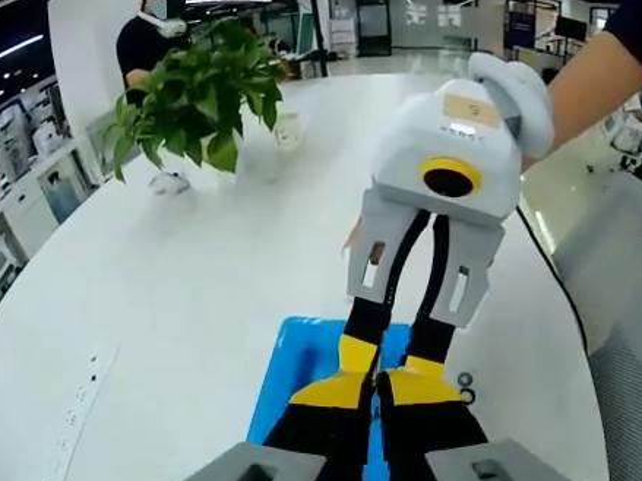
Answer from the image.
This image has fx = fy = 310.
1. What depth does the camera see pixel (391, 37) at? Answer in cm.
Somewhere near 486.1 centimetres.
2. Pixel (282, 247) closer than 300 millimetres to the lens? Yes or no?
no
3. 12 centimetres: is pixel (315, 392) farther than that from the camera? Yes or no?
no
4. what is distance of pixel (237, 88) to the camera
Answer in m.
0.476 metres.
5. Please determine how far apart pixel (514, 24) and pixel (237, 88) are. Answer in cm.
I'd say 598.7 centimetres.
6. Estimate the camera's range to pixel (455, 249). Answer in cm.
It's roughly 15.8 centimetres from the lens.
